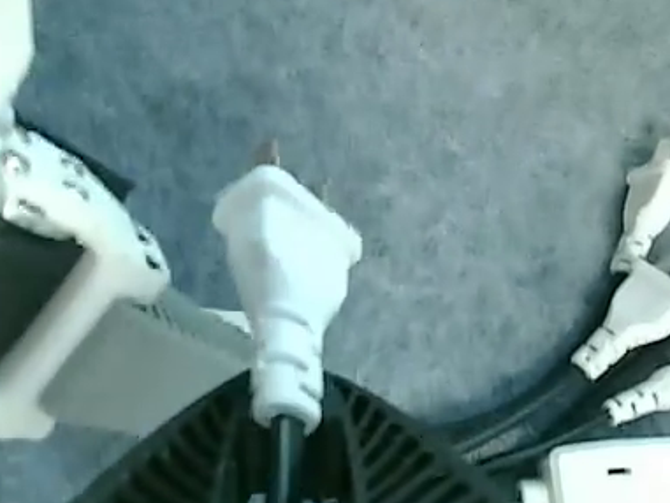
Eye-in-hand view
Need depth of the surface at (451, 129) from the camera.
a: 6.2 in
b: 11.0 in
b
Taking depth into account, what's the distance between the white two-prong plug @ (284, 252) and the surface at (639, 150)?
a: 3.7 in
b: 1.8 in
c: 7.6 in
c
How far from the camera would you say the white two-prong plug @ (284, 252) is?
a: 8.3 in
b: 5.2 in
b
